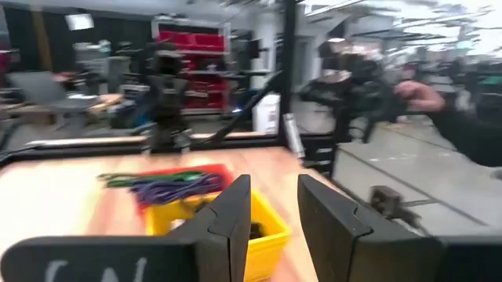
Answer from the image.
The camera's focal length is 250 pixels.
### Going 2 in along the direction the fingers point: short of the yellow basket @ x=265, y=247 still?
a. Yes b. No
a. Yes

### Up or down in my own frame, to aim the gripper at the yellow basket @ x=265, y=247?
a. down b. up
a. down

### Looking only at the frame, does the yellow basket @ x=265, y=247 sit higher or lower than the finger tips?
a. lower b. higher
a. lower

